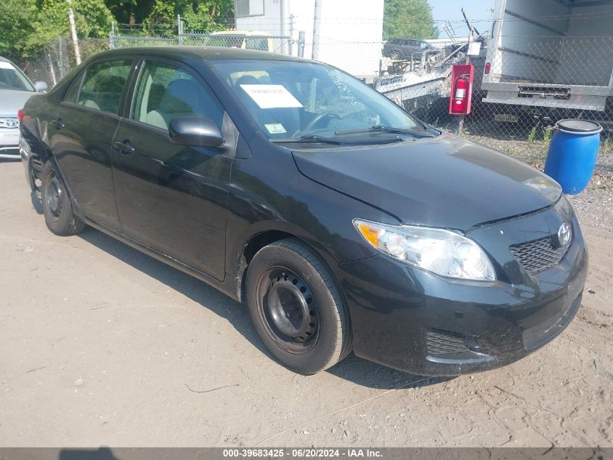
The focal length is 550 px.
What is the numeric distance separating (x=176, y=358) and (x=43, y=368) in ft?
2.45

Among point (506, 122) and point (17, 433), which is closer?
point (17, 433)

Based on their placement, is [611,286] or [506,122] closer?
[611,286]

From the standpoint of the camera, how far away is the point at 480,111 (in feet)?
38.6

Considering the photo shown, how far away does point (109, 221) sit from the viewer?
14.0 feet

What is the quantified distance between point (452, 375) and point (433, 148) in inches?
57.8

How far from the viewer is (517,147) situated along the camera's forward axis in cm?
924

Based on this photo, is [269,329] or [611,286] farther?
[611,286]

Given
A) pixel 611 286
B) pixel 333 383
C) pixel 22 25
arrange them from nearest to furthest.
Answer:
pixel 333 383 → pixel 611 286 → pixel 22 25

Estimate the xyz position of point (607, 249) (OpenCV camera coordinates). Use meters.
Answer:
(2.73, 0.18, 4.96)

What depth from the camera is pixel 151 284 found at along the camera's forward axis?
4237 millimetres

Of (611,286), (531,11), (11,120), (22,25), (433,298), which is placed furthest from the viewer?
(22,25)

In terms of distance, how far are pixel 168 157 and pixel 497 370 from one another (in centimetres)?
240

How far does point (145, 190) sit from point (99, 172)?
67 centimetres

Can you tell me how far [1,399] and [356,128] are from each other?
2.61 metres

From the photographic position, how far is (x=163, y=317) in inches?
147

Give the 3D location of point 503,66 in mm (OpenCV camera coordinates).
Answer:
(3726, -3088, 10323)

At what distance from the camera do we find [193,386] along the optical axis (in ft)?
9.89

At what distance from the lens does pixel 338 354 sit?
2848 millimetres

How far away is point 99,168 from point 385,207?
2.51m

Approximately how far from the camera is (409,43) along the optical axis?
26175 millimetres

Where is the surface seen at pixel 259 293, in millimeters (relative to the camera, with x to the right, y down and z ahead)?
(-273, 373, 3187)

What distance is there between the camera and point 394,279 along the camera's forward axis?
98.9 inches
